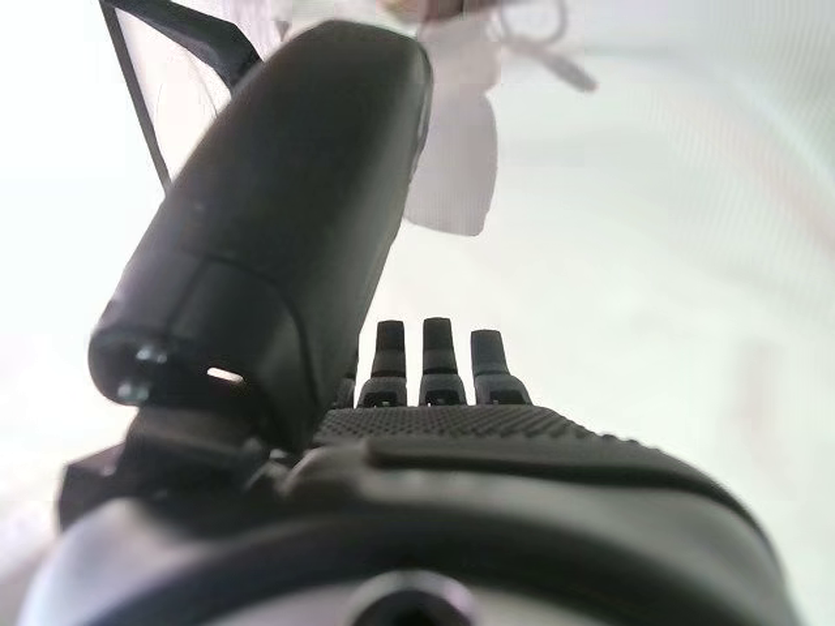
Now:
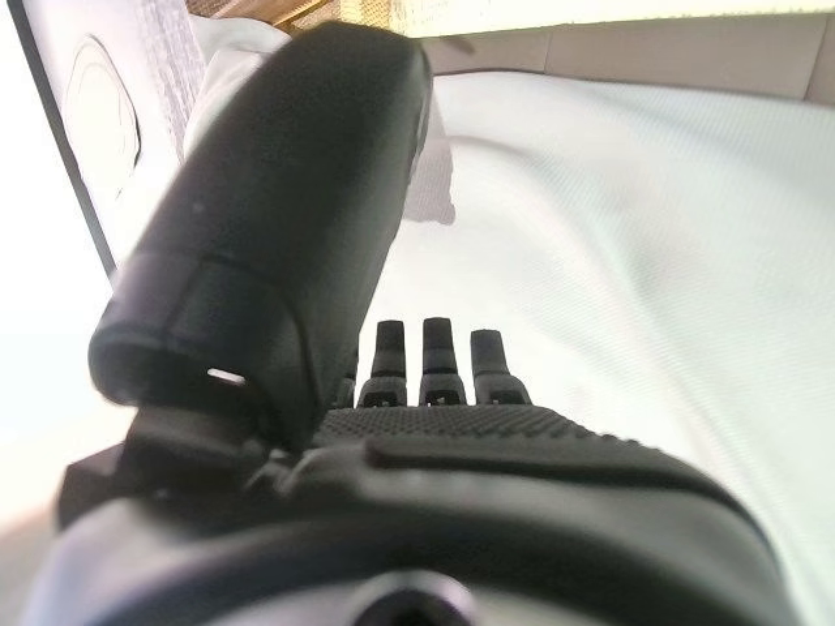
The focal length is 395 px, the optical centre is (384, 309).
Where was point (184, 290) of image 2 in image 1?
on the gripper
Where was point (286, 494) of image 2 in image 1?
on the gripper
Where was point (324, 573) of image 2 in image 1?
on the gripper
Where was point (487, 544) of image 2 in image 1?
on the gripper
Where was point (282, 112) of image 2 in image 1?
on the gripper
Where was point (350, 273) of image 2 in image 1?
on the gripper
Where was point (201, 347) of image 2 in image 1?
on the gripper
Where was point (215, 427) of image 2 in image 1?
on the gripper
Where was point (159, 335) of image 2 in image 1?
on the gripper
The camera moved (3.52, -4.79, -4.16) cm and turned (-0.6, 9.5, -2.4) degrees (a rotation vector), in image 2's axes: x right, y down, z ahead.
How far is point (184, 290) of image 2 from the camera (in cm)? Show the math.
In image 1: it moves with the camera, so can't triangulate
Depth ≈ 4.9 cm
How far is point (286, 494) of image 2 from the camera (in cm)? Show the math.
In image 1: it moves with the camera, so can't triangulate
Depth ≈ 5.9 cm
